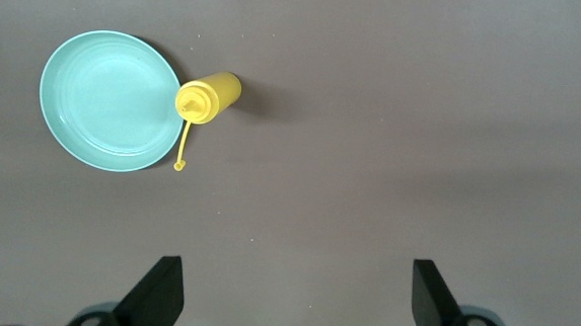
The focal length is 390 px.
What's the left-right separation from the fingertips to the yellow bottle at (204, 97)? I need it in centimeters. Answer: From here, 11.7 cm to the left.
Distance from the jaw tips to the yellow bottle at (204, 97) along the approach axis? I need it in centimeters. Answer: Still 26.2 cm.
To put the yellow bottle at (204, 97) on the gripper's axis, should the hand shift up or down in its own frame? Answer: Shift up.
